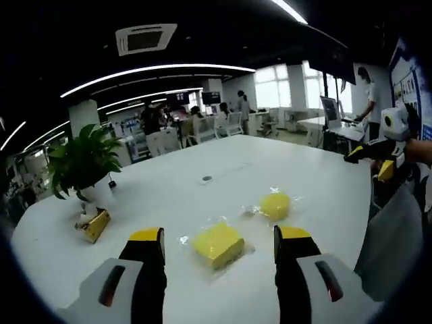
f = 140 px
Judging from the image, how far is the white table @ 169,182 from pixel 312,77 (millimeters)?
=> 5352 mm
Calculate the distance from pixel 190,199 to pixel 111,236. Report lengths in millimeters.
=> 300 mm
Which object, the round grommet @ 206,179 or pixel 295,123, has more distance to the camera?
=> Pixel 295,123
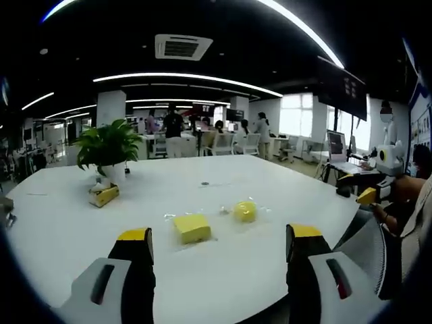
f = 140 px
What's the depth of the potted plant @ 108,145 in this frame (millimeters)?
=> 471 mm
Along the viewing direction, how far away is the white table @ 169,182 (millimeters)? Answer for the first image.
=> 602 mm
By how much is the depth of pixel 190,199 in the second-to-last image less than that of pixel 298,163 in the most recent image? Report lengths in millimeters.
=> 3889 mm
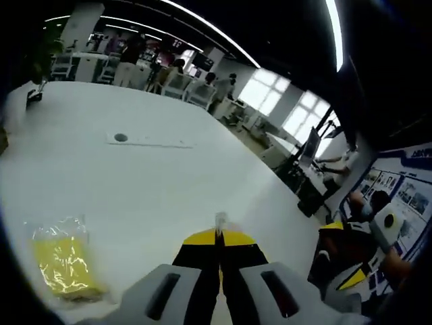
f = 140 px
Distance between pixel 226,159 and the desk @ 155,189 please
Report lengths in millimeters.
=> 348 mm
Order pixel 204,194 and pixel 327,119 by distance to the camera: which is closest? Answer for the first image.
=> Pixel 204,194
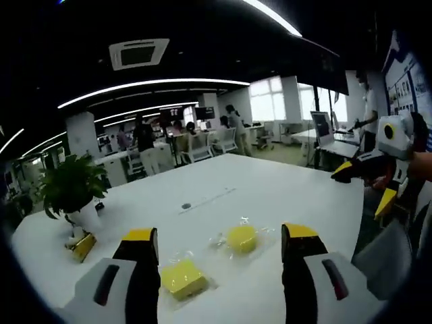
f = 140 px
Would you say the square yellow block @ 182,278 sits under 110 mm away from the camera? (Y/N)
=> N
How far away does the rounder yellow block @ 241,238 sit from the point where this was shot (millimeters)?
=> 322 mm
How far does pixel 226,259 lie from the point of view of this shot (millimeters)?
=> 300 mm
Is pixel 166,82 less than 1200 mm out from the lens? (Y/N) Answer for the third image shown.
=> N
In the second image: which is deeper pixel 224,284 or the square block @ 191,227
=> The square block @ 191,227
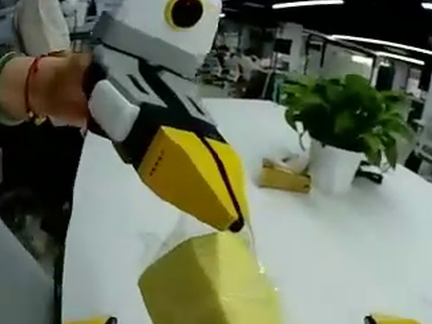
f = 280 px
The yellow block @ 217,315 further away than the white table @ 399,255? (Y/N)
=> N
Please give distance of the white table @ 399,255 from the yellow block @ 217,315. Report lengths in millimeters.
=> 543 mm
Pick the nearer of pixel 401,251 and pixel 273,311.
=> Pixel 273,311
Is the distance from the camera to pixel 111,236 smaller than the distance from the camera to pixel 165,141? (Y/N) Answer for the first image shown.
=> Y
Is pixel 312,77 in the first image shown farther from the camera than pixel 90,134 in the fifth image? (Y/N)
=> Y
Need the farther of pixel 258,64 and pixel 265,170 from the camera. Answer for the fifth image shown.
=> Pixel 258,64
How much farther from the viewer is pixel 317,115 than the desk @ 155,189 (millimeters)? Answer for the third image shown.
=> 3467 mm
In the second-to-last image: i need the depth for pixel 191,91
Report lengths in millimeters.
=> 5959 mm
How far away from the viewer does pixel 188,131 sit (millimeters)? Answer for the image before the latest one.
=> 2843 mm
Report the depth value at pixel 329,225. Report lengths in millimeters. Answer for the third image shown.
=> 164 mm
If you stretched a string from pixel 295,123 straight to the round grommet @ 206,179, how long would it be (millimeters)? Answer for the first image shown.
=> 4906 mm
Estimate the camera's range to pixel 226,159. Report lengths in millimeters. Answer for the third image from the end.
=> 574 mm
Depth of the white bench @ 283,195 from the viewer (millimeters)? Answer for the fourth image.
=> 540 mm
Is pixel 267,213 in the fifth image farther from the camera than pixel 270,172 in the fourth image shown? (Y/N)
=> N
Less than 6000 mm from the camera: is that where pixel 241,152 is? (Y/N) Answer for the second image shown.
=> Y
